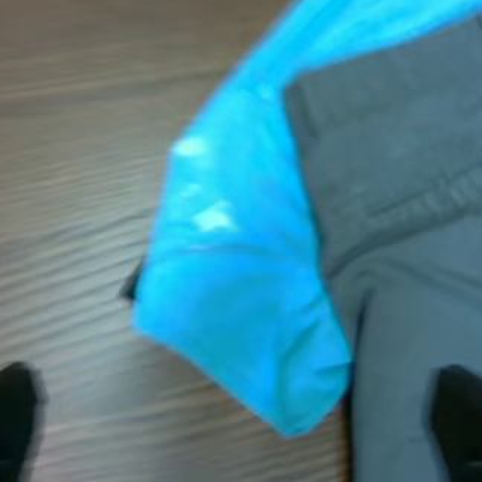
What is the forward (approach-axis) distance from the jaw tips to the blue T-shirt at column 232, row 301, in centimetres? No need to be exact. 19 cm.
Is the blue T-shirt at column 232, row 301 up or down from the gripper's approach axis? Down.
